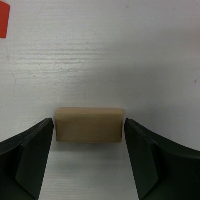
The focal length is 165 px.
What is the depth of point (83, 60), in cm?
14.9
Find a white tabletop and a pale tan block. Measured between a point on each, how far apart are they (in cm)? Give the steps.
White tabletop: at (89, 62), depth ≈ 14.9 cm
Pale tan block: at (89, 125), depth ≈ 14.3 cm
Gap in the image plane ≈ 5.6 cm
Depth gap = 14.9 - 14.3 = 0.6 cm
Straight-line distance = √(gap in the image plane² + depth gap²) = √(5.6² + 0.6²) = 5.6 cm
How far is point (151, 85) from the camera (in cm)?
14.9
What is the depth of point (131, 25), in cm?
14.3
